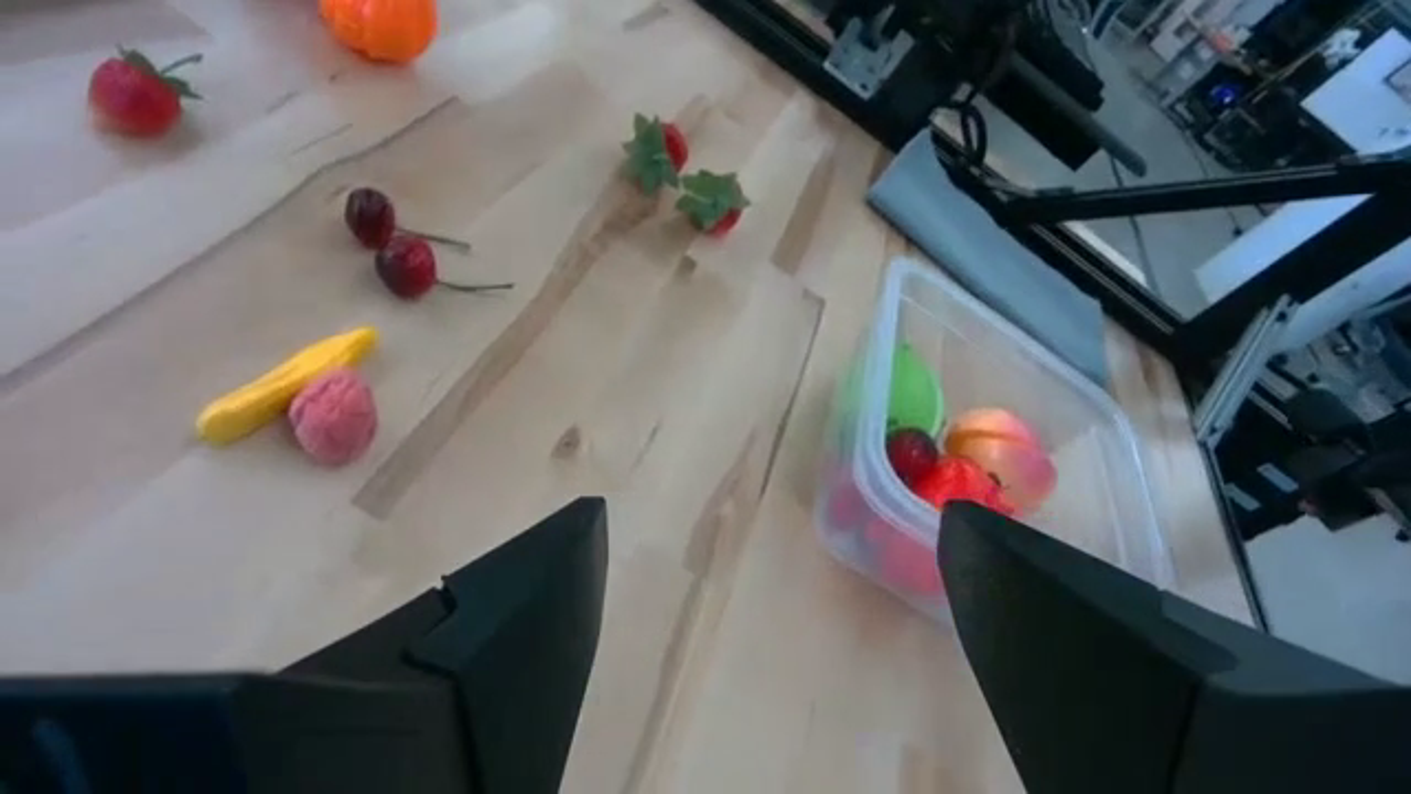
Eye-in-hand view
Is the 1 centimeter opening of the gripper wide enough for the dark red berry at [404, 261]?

no

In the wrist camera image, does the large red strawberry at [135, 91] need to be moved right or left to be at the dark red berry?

right

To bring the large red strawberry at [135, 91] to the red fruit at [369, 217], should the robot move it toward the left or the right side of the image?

right

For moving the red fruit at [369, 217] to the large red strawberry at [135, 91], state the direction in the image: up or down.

up

